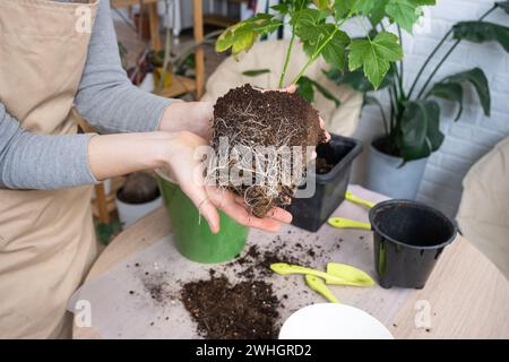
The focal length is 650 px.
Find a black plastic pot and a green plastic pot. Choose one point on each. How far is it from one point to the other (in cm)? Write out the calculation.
Black plastic pot: at (327, 184), depth ≈ 111.1 cm
Green plastic pot: at (199, 232), depth ≈ 106.6 cm
Gap in the image plane ≈ 22.8 cm
Depth gap = 111.1 - 106.6 = 4.5 cm
Distance = √(gap in the image plane² + depth gap²) = √(22.8² + 4.5²) = 23.2 cm
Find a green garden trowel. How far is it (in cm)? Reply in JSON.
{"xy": [330, 275], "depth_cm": 105.3}
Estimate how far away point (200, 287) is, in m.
1.038
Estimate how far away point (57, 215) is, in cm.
106.6
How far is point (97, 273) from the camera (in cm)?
105.9
